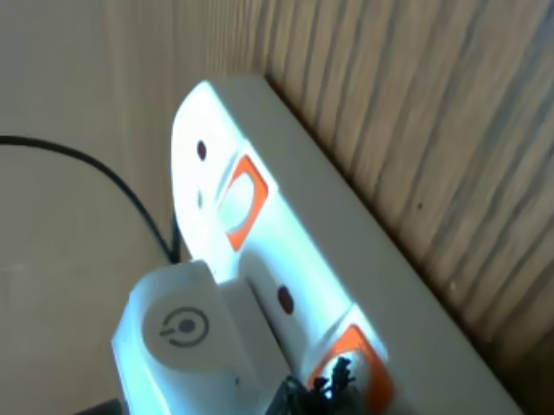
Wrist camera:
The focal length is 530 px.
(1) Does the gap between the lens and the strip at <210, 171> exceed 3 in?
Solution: yes
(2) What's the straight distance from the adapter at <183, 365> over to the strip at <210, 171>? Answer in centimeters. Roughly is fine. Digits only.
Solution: 6
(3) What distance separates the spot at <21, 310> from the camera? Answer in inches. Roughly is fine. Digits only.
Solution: 24
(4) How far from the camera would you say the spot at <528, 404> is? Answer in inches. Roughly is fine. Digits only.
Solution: 3
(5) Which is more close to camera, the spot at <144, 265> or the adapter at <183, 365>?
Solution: adapter at <183, 365>
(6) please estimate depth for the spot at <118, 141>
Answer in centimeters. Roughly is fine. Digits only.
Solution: 48
